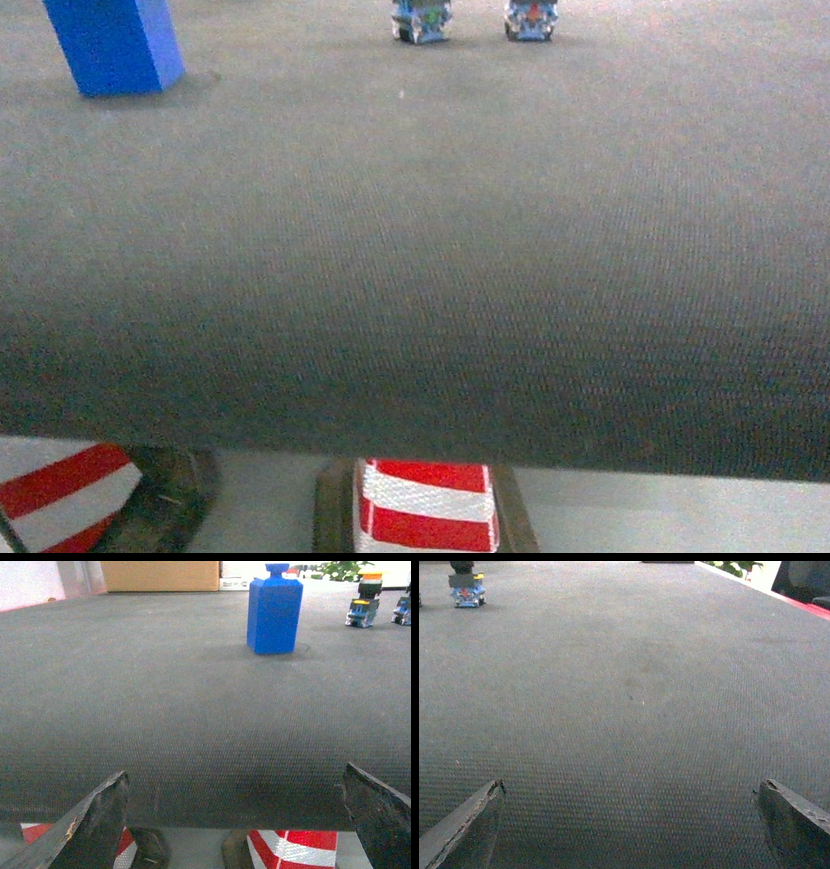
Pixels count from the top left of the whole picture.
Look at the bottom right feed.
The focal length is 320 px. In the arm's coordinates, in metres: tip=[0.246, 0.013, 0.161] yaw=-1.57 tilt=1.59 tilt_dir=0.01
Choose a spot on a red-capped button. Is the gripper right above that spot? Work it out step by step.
Red-capped button: at (463, 572)
Where the gripper would land: (624, 837)
Gap right in the image: about -0.186 m
Gap up in the image: about 0.346 m
Image right, in the arm's axes = (cos(yaw), sin(yaw)) = (cos(-1.57), sin(-1.57)) = (0.001, -1.000)
Image up, in the arm's axes = (-sin(yaw), cos(yaw)) = (1.000, 0.001)
Move = gap right * image right + gap up * image up = -0.186 * (0.001, -1.000) + 0.346 * (1.000, 0.001) = (0.346, 0.186) m
Goal = tip + move = (0.246, 0.013) + (0.346, 0.186) = (0.592, 0.199) m
Distance to move = sqrt(0.346^2 + 0.186^2) = 0.393 m
Lined up (within 0.02 m)? 0.393 >= 0.02, so no
